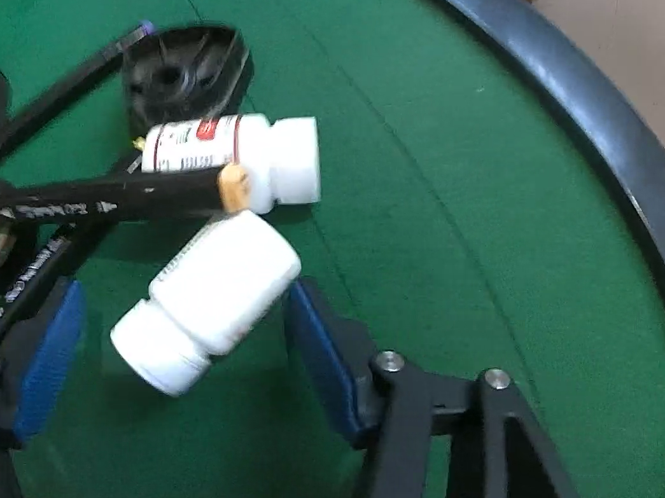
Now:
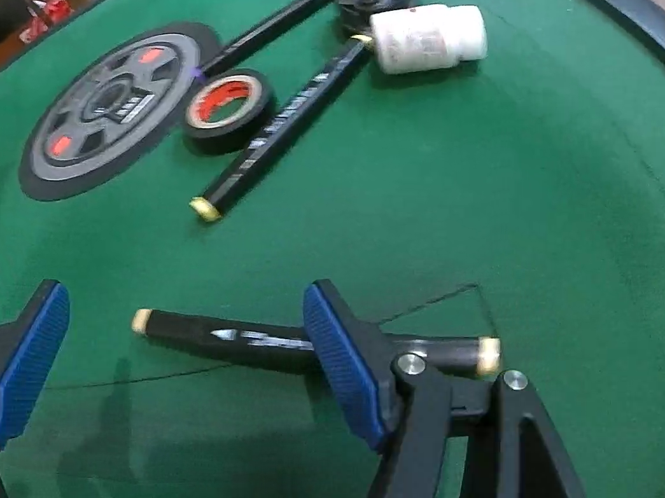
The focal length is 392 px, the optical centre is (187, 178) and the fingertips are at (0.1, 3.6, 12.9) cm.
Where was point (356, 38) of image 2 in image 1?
[137, 147]
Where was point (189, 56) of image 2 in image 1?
out of view
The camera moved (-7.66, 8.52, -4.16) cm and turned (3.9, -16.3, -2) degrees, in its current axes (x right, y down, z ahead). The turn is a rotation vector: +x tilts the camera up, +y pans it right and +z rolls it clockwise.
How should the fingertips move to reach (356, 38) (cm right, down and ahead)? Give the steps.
Match in image 1: (137, 147)
Lens distortion: too large to triangulate
Estimated depth ≈ 21.5 cm
Right of the camera ≈ 10.4 cm
Down from the camera ≈ -8.7 cm
Offset = (right, down, depth) - fingertips = (10.4, -8.7, 21.5) - (0.1, 3.6, 12.9) = (10.3, -12.3, 8.6) cm
Would the fingertips close on that exact spot? no
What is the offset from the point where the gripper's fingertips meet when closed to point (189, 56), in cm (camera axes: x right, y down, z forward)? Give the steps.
Match in image 1: out of view, so can't triangulate
Estimated depth ≈ 33.6 cm
Right of the camera ≈ 0.3 cm
Down from the camera ≈ -10.9 cm
Offset = (right, down, depth) - fingertips = (0.3, -10.9, 33.6) - (0.1, 3.6, 12.9) = (0.2, -14.5, 20.7) cm
Would the fingertips close on that exact spot? no
